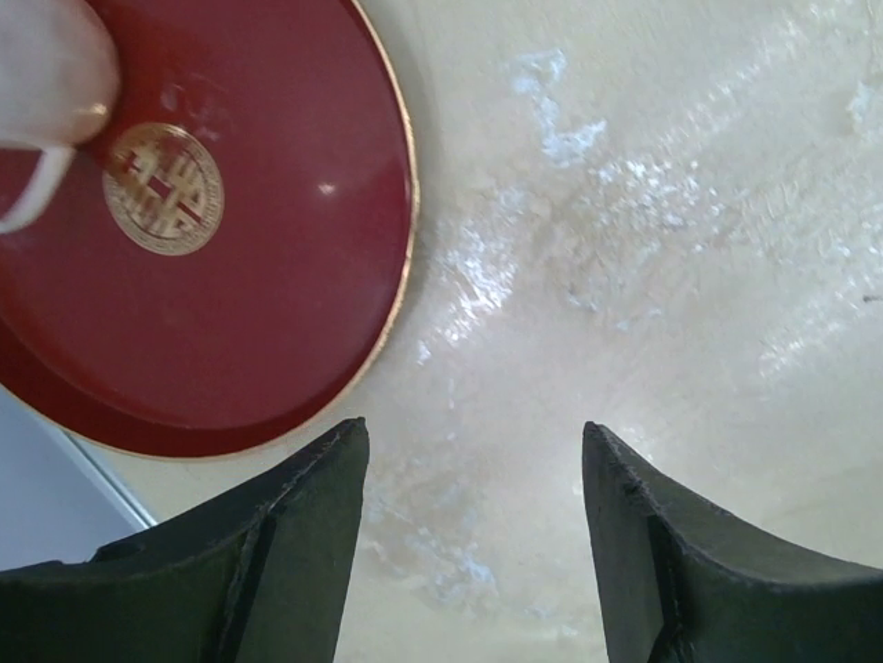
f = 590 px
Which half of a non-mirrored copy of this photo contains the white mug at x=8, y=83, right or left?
left
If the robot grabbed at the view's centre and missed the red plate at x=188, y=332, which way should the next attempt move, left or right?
left
